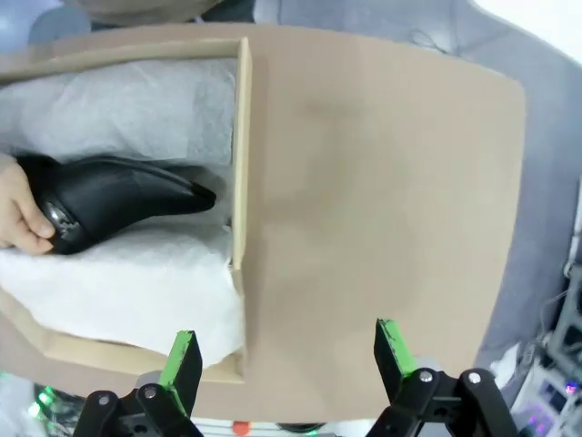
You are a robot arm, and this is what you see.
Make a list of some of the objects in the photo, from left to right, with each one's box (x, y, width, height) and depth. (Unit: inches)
- cardboard shoe box: [0, 32, 252, 350]; 9.5 in
- white tissue paper: [0, 59, 245, 309]; 11.8 in
- white tissue paper: [489, 342, 31, 48]; 61.3 in

